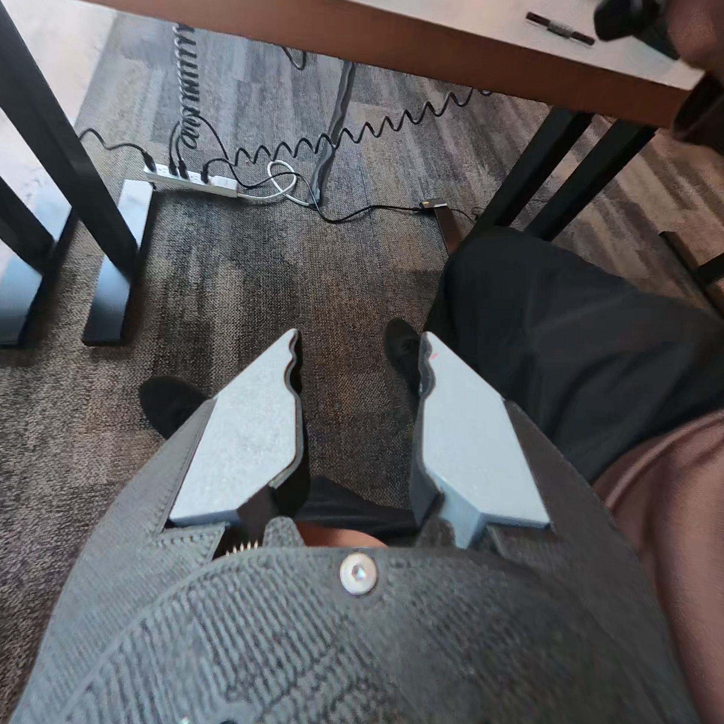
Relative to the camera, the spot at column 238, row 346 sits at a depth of 80.3 cm.
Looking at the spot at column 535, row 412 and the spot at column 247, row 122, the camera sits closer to the spot at column 535, row 412.
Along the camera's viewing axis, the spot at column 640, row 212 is 154.1 cm out.
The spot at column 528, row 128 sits 170.5 cm from the camera.
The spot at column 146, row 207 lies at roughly 89.0 cm from the camera.
